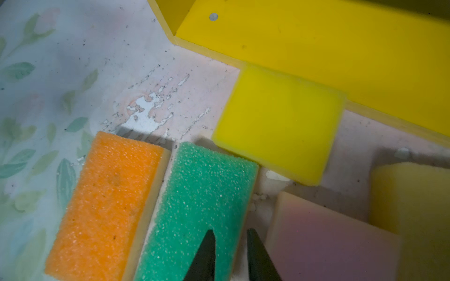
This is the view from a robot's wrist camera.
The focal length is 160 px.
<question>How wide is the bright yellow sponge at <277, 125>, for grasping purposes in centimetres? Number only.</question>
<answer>8.6</answer>
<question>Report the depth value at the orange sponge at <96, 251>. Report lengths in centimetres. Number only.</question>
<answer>13.0</answer>
